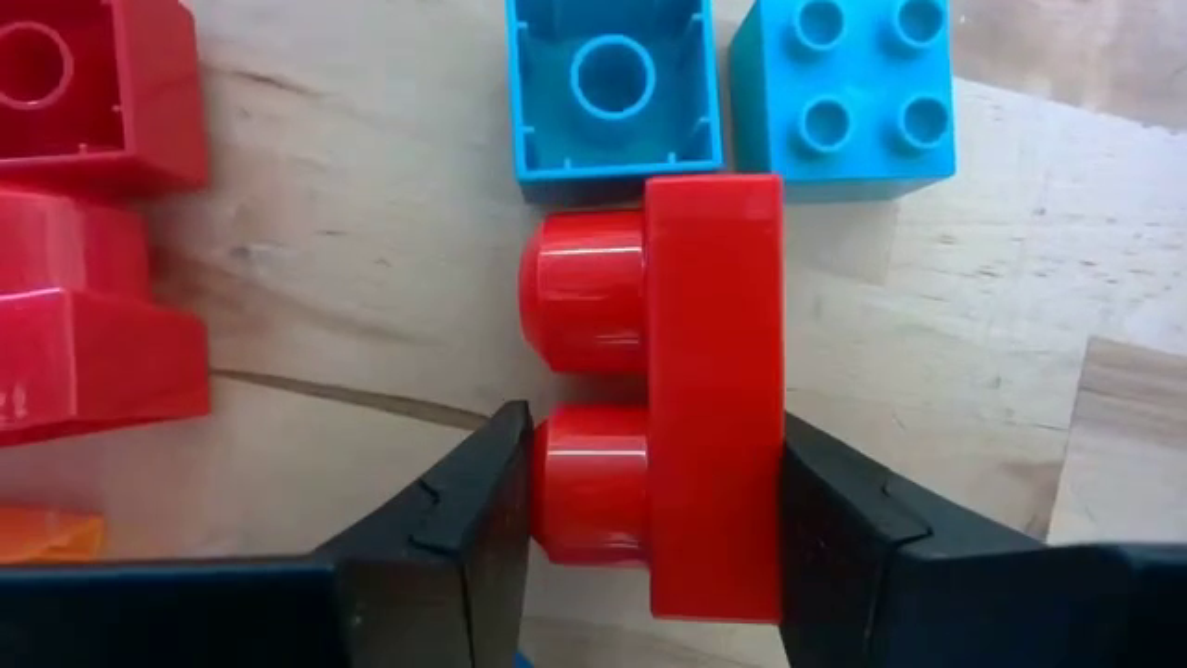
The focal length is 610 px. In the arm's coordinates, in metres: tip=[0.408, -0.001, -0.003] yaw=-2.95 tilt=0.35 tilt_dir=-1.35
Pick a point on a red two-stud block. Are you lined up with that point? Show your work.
Red two-stud block: pixel (687, 372)
Going straight down, the gripper lands at: (649, 437)
Gap right in the picture ≈ 0.003 m
Gap up in the picture ≈ 0.014 m
Picture right, in the arm's axes = (cos(yaw), sin(yaw)) = (cos(-2.95), sin(-2.95)) = (-0.982, -0.190)
Picture up, in the arm's axes = (-sin(yaw), cos(yaw)) = (0.190, -0.982)
Move = gap right × picture right + gap up × picture up = 0.003 × (-0.982, -0.190) + 0.014 × (0.190, -0.982) = (0.000, -0.014) m
Goal = tip + move = (0.408, -0.001) + (0.000, -0.014) = (0.408, -0.015) m
Length of the move = √(0.000² + (-0.014)²) = 0.014 m
Lined up (within 0.02 m)? 0.014 < 0.02, so yes
